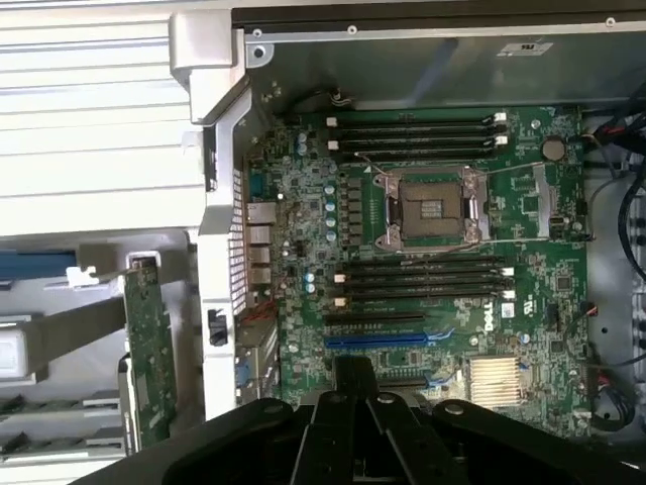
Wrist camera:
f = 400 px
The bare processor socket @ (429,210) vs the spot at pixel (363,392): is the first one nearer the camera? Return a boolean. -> False
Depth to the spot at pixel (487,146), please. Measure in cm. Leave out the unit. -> 35.5
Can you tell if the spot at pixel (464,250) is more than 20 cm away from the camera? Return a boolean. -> True
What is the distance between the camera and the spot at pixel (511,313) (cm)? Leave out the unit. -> 36.1
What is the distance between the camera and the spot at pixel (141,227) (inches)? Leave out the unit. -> 15.0
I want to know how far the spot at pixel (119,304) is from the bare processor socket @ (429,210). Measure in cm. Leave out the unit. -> 30.0
